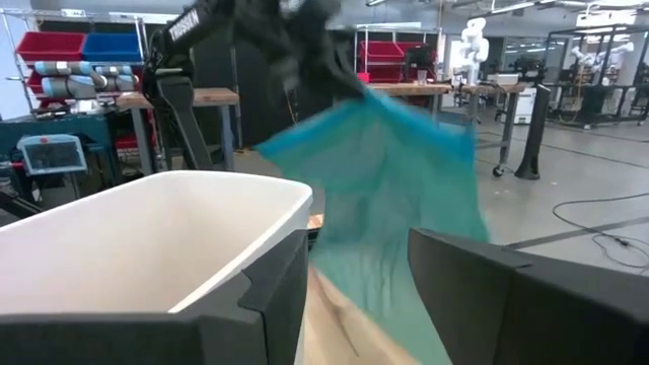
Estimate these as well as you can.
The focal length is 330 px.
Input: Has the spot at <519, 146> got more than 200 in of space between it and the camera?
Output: No
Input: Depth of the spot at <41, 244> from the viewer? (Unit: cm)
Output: Approximately 24 cm
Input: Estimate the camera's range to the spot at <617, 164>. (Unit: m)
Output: Approximately 3.82 m
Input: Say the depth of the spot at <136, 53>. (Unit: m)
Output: Approximately 3.52 m
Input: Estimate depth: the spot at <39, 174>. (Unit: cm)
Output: Approximately 205 cm
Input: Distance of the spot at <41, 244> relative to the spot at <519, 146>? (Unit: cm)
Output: Approximately 456 cm
